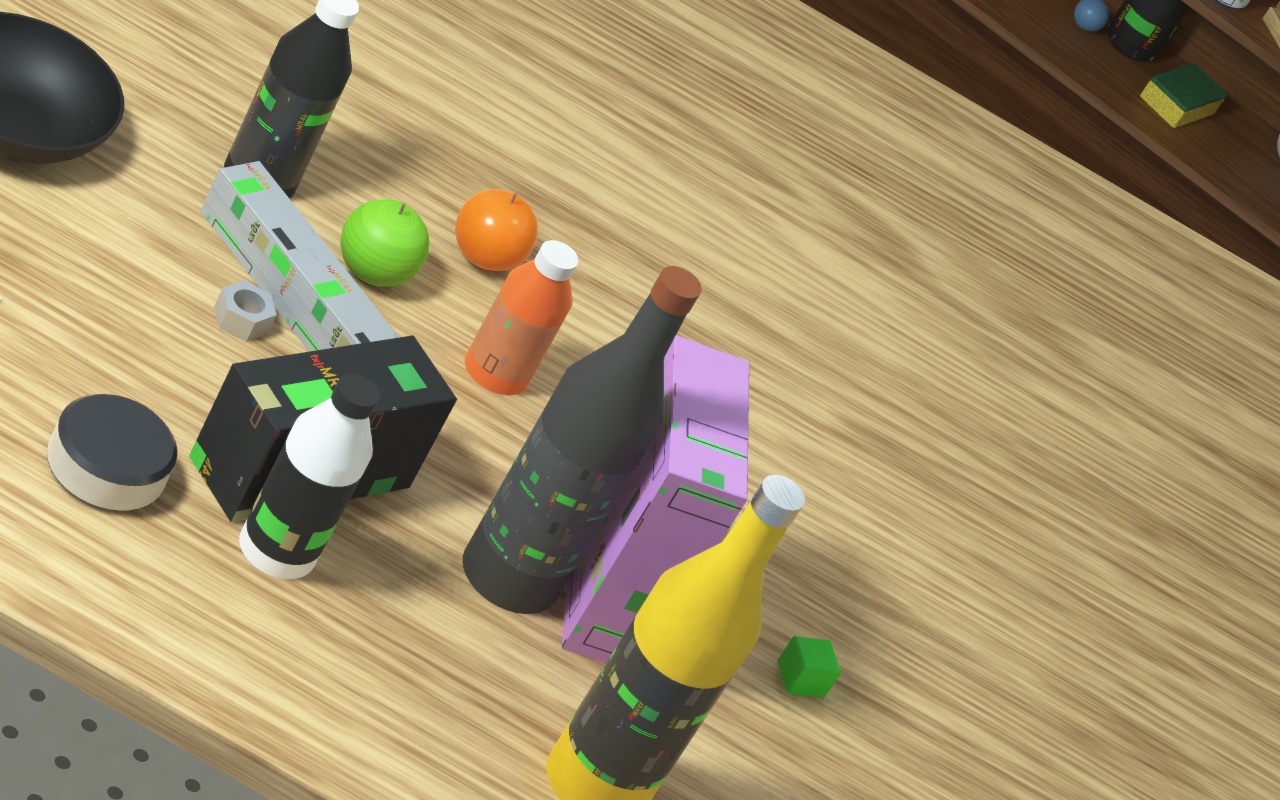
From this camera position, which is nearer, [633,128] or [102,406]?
[102,406]

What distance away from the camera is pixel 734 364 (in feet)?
7.706

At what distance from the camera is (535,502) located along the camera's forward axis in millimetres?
2296

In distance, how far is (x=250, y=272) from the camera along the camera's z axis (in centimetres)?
249.5

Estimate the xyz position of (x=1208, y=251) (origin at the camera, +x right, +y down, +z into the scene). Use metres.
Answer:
(0.531, -0.139, 3.085)

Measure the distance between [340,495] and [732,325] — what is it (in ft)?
1.818

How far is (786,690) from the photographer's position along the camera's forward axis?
2.419 meters

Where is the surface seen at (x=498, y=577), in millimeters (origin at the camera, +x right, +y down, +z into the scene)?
(-100, 126, 2343)

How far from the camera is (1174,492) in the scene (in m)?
2.794

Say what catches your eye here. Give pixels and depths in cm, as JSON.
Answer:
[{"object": "box", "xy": [666, 497], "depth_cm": 225.2}, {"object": "bottle", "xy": [673, 660], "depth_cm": 214.6}]

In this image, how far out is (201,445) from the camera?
2.319 metres

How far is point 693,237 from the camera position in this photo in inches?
108.87

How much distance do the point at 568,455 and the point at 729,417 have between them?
12.2 cm

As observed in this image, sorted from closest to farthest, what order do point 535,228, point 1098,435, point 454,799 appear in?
point 454,799 → point 535,228 → point 1098,435

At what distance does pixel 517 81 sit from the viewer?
2818 millimetres

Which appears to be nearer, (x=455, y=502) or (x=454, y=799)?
(x=454, y=799)

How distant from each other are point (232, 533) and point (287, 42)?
0.411 meters

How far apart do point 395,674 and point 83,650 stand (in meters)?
0.223
